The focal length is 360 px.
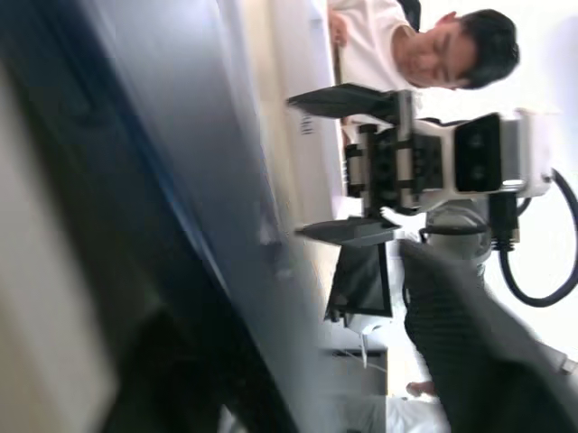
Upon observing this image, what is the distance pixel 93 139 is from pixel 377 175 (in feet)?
0.60

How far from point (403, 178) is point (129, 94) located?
175 mm

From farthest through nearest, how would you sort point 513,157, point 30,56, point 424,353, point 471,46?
point 471,46
point 513,157
point 424,353
point 30,56

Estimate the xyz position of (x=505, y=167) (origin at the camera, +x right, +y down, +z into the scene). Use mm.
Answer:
(109, -25, 180)

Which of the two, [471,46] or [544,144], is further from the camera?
[471,46]

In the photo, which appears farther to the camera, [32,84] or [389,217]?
[389,217]

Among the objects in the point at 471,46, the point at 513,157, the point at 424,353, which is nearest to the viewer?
the point at 424,353

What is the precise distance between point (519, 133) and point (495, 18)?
3.037 feet

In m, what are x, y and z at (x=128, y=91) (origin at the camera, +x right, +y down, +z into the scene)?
(-0.031, -0.024, 0.067)

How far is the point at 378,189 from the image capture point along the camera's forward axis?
0.23 m

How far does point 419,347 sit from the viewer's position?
0.285 feet

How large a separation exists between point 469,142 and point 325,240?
0.10m

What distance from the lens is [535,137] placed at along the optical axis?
178 mm

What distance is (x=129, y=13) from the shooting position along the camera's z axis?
2.96 inches

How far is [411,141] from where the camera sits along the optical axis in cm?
20.8

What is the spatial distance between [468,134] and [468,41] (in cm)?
87.3

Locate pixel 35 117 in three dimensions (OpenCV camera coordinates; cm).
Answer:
(-4.7, -1.8, 6.5)

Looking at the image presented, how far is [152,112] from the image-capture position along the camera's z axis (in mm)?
79

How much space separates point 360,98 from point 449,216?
0.17m

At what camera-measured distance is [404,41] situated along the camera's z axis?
0.94m

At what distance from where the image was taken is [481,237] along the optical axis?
31.3 cm

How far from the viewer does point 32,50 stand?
60mm
